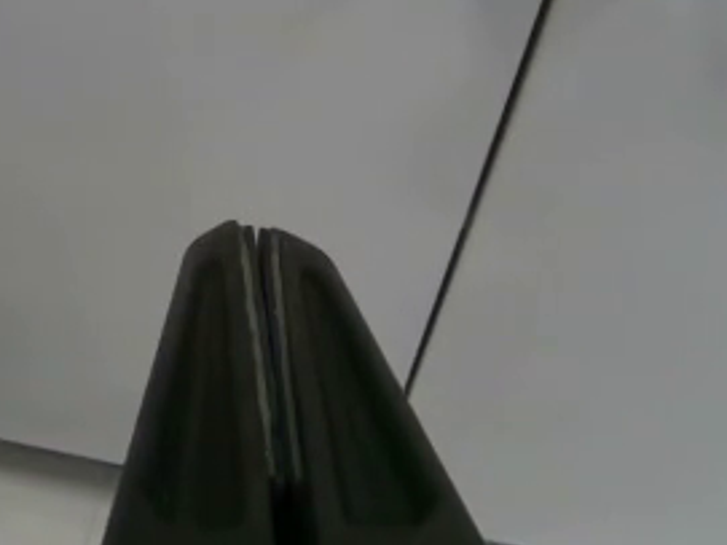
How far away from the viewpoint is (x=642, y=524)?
0.67 m

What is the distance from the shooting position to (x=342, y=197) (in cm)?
44.1

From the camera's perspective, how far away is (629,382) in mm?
541

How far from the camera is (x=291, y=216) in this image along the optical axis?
451 mm

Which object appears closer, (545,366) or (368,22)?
(368,22)

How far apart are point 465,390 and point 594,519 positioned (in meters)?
0.18

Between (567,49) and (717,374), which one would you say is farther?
(717,374)

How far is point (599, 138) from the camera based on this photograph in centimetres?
40.8

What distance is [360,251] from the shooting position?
468 mm

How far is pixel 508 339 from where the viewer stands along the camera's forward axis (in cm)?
51.9

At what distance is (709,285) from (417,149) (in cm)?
16.9

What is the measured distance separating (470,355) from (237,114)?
0.21 metres

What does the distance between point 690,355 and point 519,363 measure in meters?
0.09

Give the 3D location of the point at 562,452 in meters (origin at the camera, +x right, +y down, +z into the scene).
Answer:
(0.124, 0.117, 0.603)

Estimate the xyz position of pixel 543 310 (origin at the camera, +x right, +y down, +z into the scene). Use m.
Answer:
(0.093, 0.021, 0.498)

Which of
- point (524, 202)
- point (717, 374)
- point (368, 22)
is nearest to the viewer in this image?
point (368, 22)

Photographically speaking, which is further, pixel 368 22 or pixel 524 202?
pixel 524 202

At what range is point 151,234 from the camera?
0.47 meters

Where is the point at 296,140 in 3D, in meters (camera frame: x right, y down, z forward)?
(-0.032, -0.061, 0.415)

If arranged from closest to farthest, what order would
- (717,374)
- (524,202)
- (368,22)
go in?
(368,22) < (524,202) < (717,374)

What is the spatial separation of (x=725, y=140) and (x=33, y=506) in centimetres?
57.6

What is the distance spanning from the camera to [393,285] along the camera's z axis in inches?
19.19

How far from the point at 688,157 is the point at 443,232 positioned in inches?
4.38
